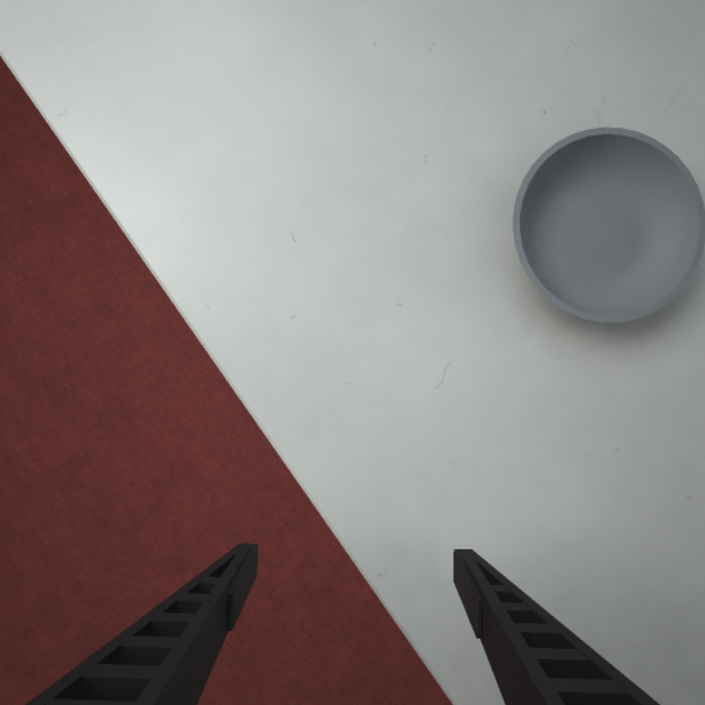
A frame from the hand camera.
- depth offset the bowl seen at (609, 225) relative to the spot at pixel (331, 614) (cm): -81.6
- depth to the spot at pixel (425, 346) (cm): 19.7
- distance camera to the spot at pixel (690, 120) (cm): 20.0
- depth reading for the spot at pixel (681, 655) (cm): 19.8
